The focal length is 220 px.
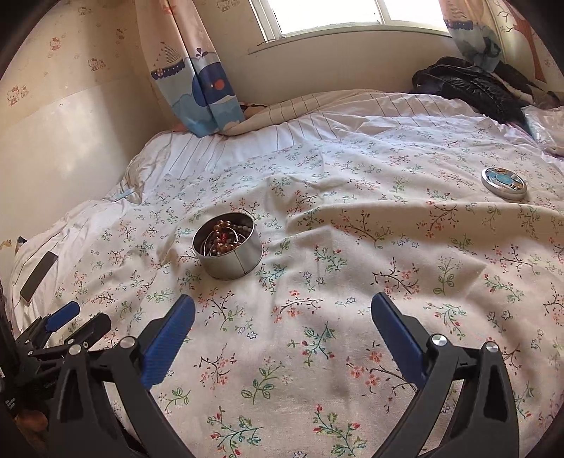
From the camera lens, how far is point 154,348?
64 mm

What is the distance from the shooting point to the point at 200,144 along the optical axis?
0.848m

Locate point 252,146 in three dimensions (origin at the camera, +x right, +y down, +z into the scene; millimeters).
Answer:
(-113, -331, 745)

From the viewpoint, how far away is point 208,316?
0.800 ft

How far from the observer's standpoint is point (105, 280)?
32.5 cm

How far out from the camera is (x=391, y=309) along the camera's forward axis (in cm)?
8.9

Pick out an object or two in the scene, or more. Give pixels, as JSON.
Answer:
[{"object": "black jacket", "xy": [469, 88]}, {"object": "dark phone", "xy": [38, 272]}]

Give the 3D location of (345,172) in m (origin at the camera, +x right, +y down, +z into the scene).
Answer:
(0.117, -0.121, 0.383)

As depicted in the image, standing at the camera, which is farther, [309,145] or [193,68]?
[193,68]

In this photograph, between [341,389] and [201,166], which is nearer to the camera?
[341,389]

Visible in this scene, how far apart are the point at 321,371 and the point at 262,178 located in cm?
42.3

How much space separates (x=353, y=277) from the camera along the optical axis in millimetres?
230

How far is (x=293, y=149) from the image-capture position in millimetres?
597

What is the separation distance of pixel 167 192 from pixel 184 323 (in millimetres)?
685

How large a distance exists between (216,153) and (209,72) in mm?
461

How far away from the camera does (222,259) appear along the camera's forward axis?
0.899 ft

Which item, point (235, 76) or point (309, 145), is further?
point (235, 76)

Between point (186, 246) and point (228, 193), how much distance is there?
0.168 metres
